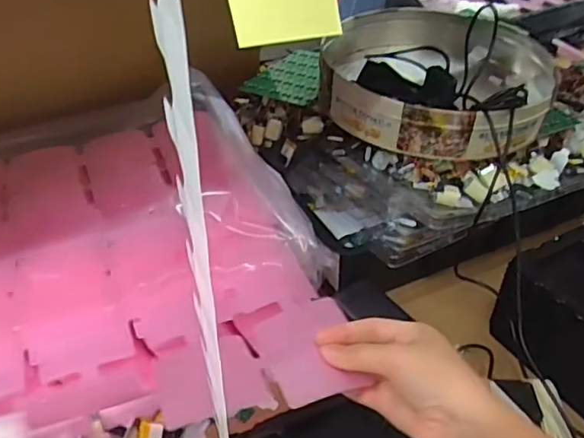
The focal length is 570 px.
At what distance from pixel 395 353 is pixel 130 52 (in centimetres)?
66.3

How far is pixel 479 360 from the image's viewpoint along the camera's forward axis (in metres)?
0.592

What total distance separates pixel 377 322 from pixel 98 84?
0.633m

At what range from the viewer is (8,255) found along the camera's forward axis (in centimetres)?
53.4

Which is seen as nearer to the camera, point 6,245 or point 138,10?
point 6,245

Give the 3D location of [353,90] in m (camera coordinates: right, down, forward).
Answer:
(0.065, -0.136, 0.600)

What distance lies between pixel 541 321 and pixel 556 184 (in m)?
0.159

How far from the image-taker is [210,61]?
2.755 ft

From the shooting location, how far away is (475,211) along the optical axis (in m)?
0.565

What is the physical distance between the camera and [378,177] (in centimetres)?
61.3

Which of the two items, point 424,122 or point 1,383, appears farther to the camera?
point 424,122

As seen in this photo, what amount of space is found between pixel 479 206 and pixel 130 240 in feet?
1.126

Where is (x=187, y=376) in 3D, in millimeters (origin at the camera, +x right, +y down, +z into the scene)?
(-81, 123, 445)

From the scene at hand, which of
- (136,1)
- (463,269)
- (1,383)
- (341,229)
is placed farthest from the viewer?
(136,1)

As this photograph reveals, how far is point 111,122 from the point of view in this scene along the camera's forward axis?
72.5 cm

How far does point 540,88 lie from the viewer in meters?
0.683

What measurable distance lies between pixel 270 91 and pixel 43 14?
0.368m

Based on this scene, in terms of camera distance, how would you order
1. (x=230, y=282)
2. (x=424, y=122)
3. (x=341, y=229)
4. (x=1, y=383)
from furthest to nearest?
(x=341, y=229) → (x=424, y=122) → (x=230, y=282) → (x=1, y=383)

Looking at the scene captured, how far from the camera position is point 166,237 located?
548 mm

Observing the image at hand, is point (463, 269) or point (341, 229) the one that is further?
point (463, 269)

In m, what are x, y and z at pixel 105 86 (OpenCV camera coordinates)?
(-0.280, -0.200, 0.871)

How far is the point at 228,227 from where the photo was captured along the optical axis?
0.545 meters
